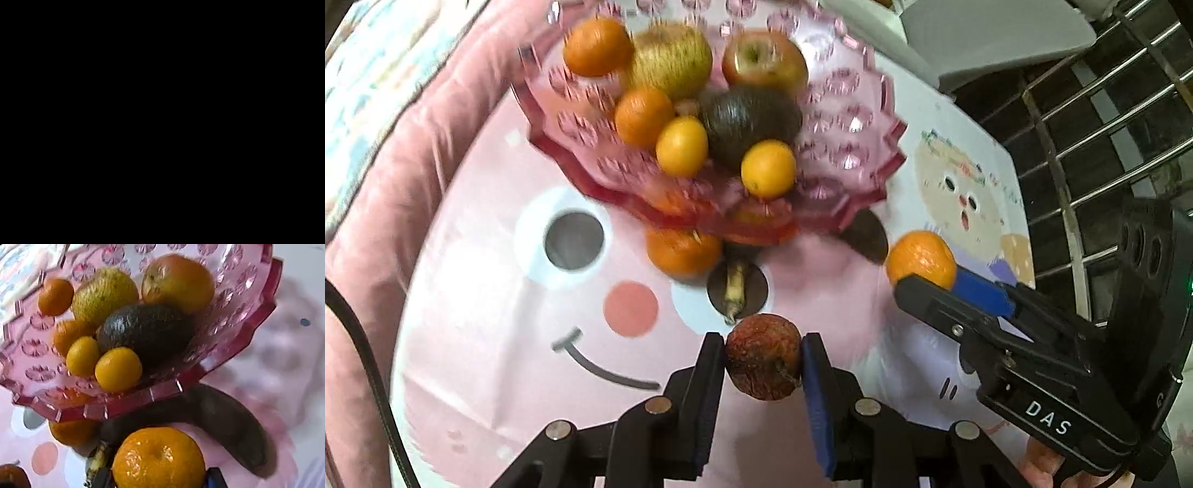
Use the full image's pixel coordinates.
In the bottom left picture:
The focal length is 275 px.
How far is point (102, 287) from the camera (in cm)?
24.7
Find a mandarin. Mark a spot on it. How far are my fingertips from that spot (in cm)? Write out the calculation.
Where the fingertips would meet: at (160, 479), depth ≈ 12.9 cm
Mandarin: at (158, 469), depth ≈ 10.6 cm
Forward = object depth - fingertip depth = 10.6 - 12.9 = -2.3 cm
Right of the fingertips ≈ -0.1 cm
Down from the fingertips ≈ -1.1 cm
Total distance = √(forward² + right² + down²) = √((-2.3)² + (-0.1)² + (-1.1)²) = 2.6 cm
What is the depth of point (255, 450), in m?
0.171
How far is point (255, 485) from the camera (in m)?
0.177
